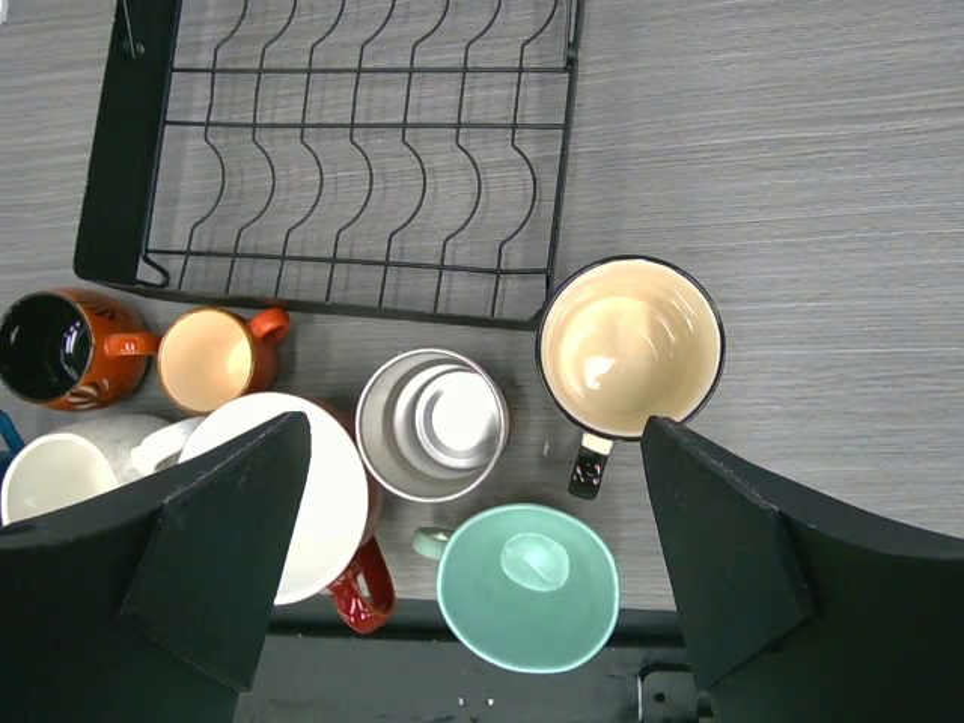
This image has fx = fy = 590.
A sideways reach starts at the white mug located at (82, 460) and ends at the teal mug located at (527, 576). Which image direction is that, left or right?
right

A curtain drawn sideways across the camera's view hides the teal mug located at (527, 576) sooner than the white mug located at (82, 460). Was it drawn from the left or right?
right

